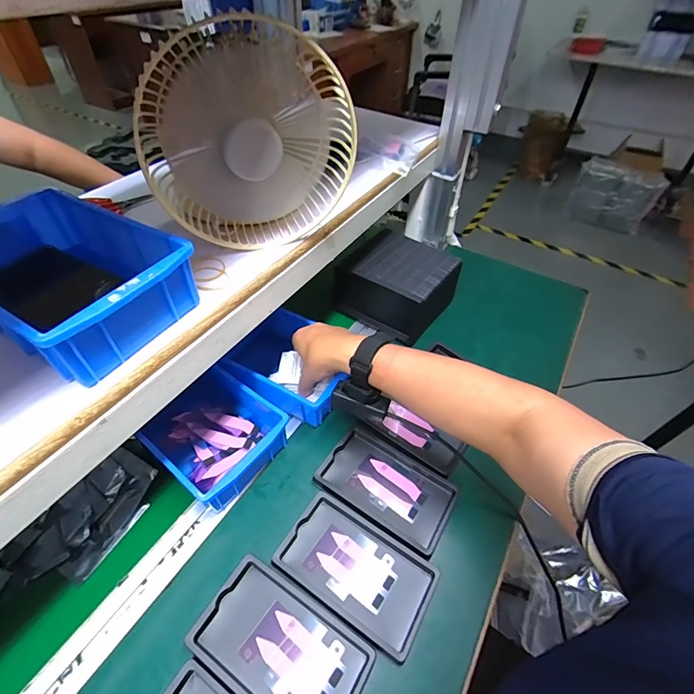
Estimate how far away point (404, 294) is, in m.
0.625
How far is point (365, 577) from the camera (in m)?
0.410
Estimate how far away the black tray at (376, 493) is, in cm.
48.1
